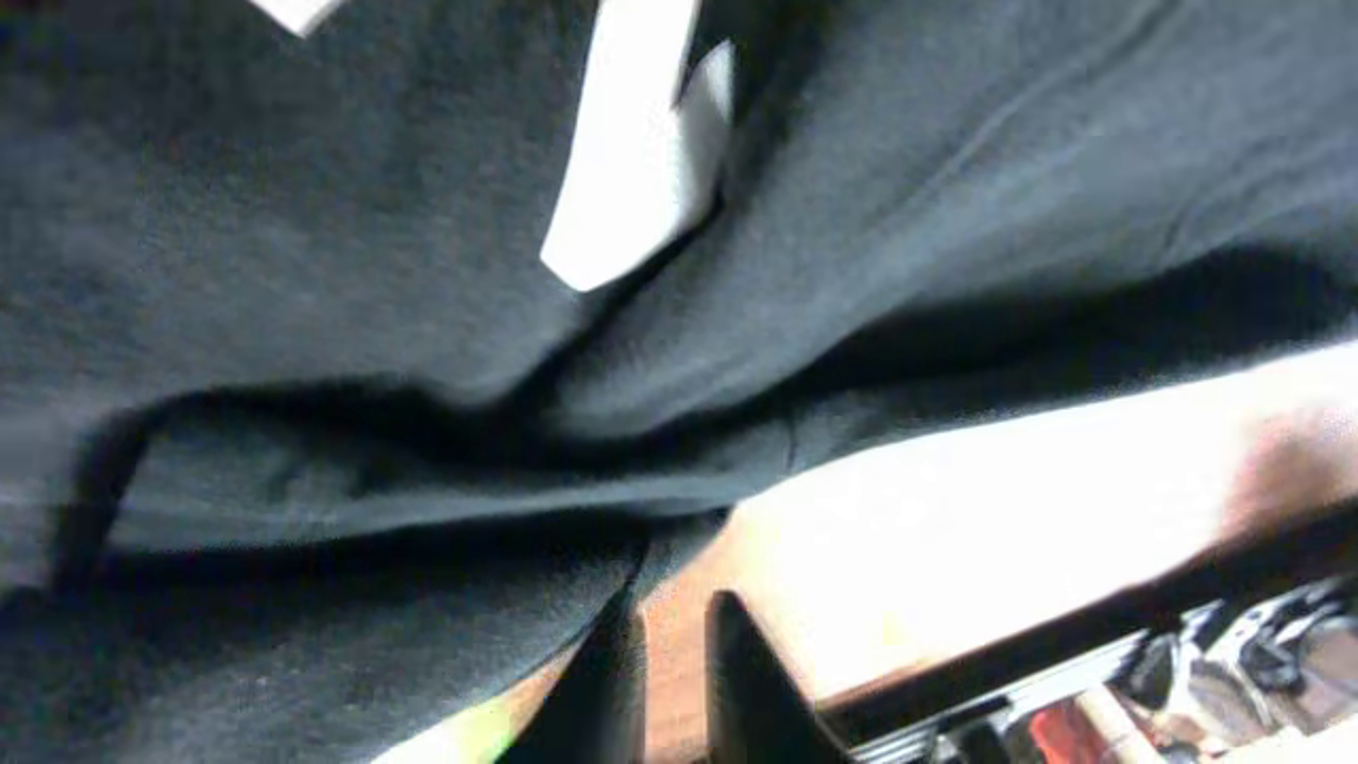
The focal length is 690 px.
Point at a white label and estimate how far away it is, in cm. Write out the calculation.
Pixel: (635, 147)
Edge pixels: (575, 131), (720, 165)
Apparent size = √((720 − 575)² + (165 − 131)²) = 149 px
Actual size ≈ 2.8 cm
Distance = focal length × actual size / apparent size = 690 × 2.8 / 149 = 13.0 cm
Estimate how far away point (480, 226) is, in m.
0.126
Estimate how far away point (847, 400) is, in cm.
18.9
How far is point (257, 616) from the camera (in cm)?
16.5
